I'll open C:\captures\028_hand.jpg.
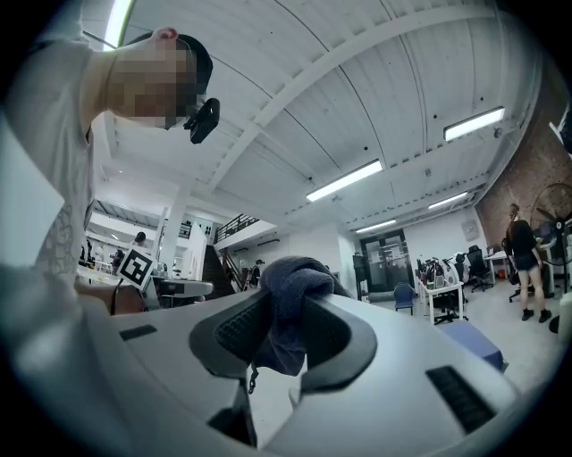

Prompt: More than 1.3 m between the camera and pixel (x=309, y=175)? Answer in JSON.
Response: {"result": true}

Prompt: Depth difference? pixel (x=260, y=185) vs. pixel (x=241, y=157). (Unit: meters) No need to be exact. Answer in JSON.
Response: {"result_m": 0.6}

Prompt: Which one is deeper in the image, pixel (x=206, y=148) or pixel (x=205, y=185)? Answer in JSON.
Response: {"result": "pixel (x=205, y=185)"}

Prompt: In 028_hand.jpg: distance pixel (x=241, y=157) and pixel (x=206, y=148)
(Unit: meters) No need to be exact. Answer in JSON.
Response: {"result_m": 0.5}

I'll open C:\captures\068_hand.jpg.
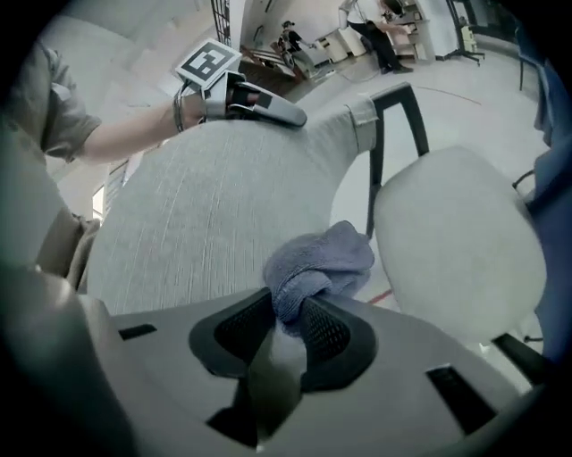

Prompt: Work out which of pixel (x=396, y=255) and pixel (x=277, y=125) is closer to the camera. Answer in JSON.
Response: {"result": "pixel (x=277, y=125)"}

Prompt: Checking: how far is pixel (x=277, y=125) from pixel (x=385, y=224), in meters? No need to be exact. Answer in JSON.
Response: {"result_m": 0.3}

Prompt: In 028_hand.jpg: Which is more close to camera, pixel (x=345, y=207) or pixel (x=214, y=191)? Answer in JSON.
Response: {"result": "pixel (x=214, y=191)"}

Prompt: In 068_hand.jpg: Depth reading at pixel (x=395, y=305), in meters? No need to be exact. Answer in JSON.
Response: {"result_m": 0.5}

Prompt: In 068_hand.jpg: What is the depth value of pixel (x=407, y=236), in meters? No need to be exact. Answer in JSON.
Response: {"result_m": 0.2}

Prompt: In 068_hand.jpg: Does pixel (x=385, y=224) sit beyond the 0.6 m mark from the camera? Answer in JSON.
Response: {"result": false}

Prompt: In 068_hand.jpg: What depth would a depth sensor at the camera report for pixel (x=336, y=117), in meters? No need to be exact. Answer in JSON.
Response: {"result_m": 0.2}

